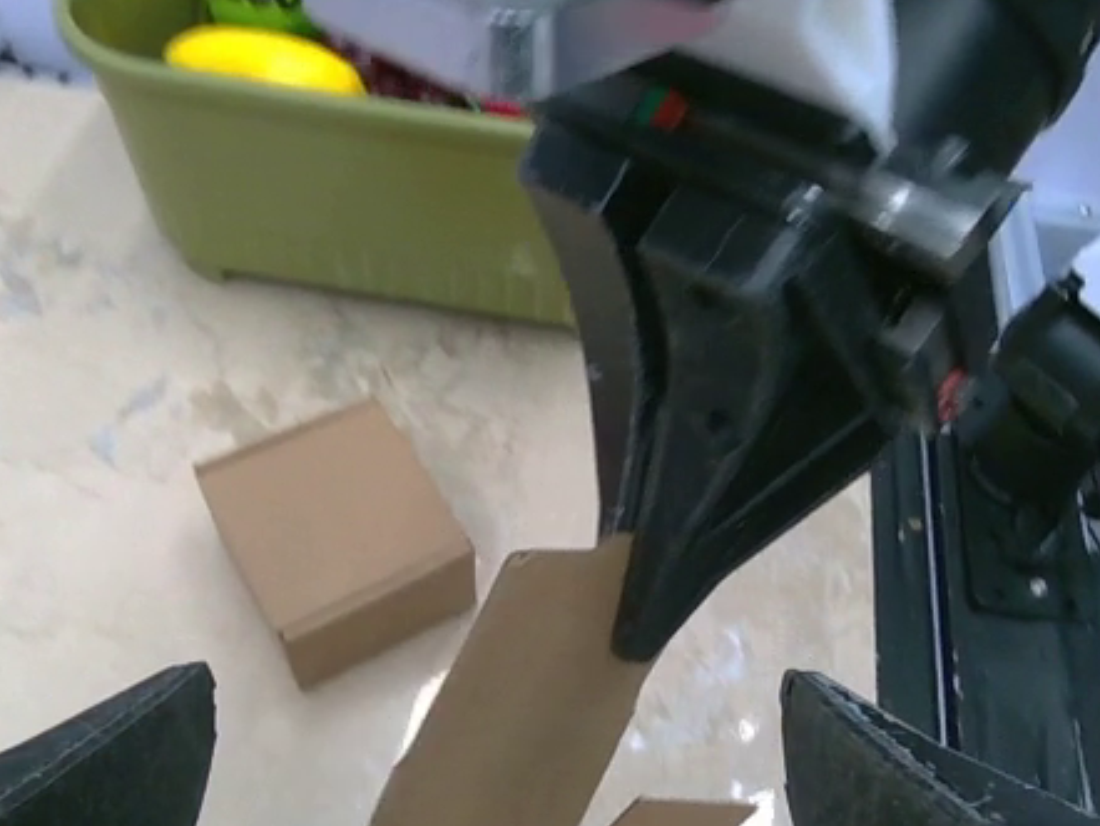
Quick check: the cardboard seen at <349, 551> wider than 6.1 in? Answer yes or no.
no
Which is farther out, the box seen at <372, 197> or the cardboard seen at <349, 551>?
the box
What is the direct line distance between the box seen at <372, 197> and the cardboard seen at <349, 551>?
0.209 m
